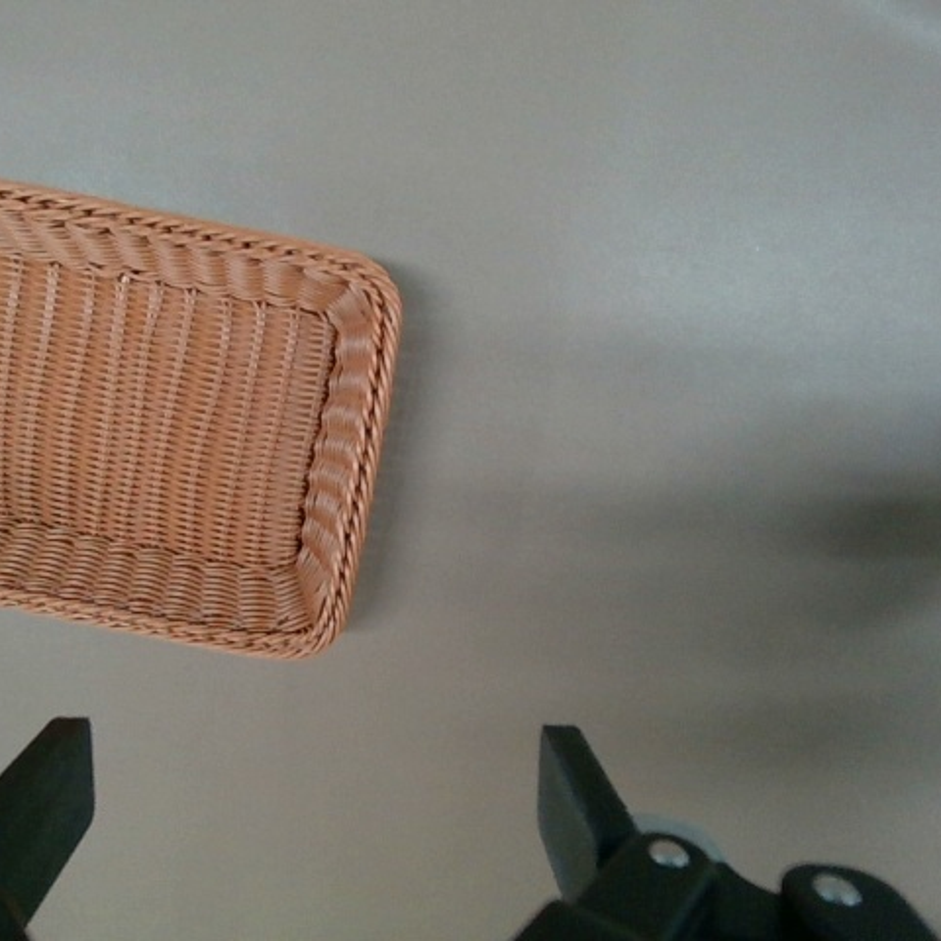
Q: Moving forward 200 millimetres along where it's aimed, does the hand stay short of the basket at pixel (359, 473)? Format: JSON
A: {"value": true}
Q: sideways move needed to align with the basket at pixel (359, 473), in millimetres? Format: JSON Count right as positive.
A: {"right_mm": 7}
Q: Compute the up-down displacement of the basket at pixel (359, 473) from the gripper's pointing axis in the gripper's own frame. Use millimetres. Format: JSON Use signs: + is down.
A: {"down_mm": -41}
